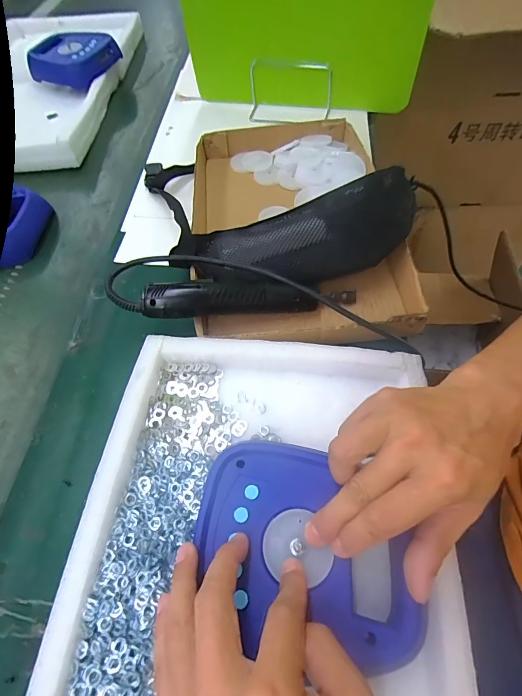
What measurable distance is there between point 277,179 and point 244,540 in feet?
1.72

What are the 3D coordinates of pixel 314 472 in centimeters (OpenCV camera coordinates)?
(4.4, 10.2, 29.6)

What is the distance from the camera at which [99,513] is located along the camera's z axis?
0.30m

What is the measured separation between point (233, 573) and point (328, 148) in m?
0.59

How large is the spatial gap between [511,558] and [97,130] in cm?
95.2

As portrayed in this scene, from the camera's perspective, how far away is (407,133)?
85.5 cm

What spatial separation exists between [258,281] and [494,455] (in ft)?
0.91

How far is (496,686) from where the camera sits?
1.256ft

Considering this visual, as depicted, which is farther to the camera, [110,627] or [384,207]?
[384,207]

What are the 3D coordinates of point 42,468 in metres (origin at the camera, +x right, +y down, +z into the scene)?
(-0.222, 0.122, 0.366)

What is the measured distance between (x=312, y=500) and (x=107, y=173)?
0.64m

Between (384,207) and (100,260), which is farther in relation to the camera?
(100,260)

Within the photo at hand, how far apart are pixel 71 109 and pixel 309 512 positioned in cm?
85.7

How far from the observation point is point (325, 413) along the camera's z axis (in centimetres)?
36.1

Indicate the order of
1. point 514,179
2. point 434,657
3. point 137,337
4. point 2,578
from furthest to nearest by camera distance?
point 514,179 → point 137,337 → point 2,578 → point 434,657

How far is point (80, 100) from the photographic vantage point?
0.73 metres

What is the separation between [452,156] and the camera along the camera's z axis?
0.90 m

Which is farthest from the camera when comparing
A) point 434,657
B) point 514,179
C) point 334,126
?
point 514,179

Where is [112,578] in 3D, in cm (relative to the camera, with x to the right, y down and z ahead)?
(-11.7, 18.1, 28.3)

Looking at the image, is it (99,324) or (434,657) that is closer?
(434,657)

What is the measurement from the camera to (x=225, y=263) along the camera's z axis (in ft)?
1.34

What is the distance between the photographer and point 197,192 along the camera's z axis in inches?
21.58

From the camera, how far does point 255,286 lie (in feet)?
1.36
